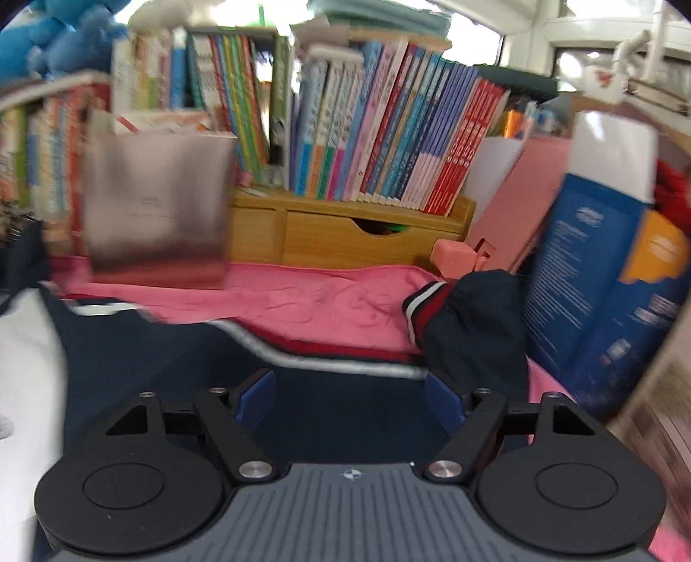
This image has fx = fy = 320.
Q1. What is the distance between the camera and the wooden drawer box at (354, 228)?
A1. I'd estimate 0.366 meters.

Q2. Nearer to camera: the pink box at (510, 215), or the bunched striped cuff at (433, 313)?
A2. the bunched striped cuff

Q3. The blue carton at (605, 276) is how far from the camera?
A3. It's 0.185 meters away.

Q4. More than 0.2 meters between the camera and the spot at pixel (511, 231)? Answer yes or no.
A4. Yes

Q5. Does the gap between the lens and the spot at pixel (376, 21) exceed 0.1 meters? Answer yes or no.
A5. Yes

